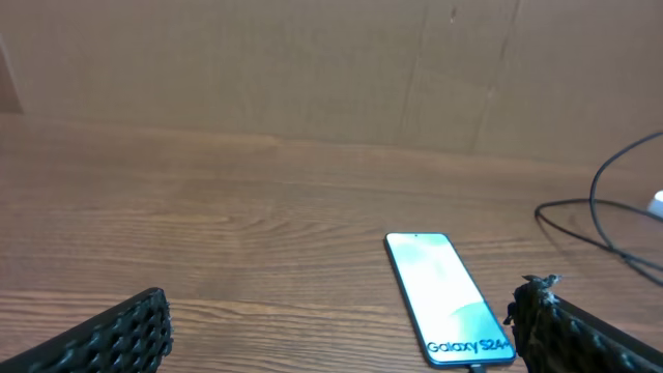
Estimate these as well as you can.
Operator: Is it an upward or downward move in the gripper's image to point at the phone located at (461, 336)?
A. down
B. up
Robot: A. down
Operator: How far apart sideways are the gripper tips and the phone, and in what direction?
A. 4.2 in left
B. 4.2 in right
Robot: B. 4.2 in right
